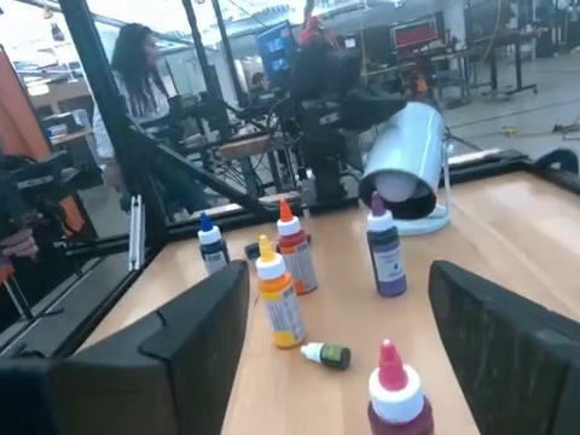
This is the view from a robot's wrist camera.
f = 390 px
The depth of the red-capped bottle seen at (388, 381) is 196 millimetres.
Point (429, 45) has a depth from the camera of 3983 millimetres.
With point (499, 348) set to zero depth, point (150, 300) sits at 505 millimetres.
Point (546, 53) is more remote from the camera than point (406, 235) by 3310 millimetres.
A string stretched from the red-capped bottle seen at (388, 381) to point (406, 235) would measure 403 millimetres.
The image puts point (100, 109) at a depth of 716 millimetres.
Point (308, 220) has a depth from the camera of 735 millimetres.
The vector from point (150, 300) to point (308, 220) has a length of 306 millimetres.
